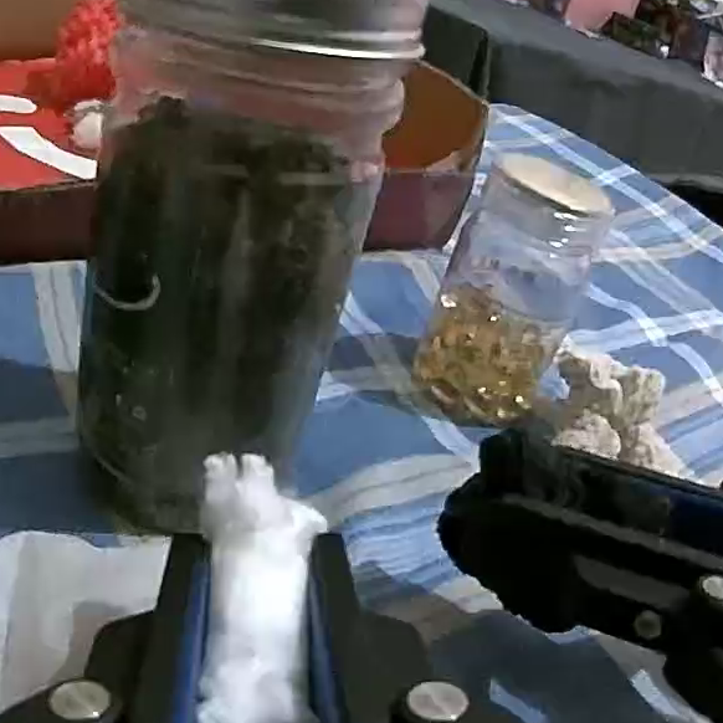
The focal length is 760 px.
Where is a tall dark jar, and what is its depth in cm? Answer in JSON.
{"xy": [262, 65], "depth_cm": 11.6}
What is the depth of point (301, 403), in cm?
17.2
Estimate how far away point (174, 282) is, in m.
0.142
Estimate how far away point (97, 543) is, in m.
0.172
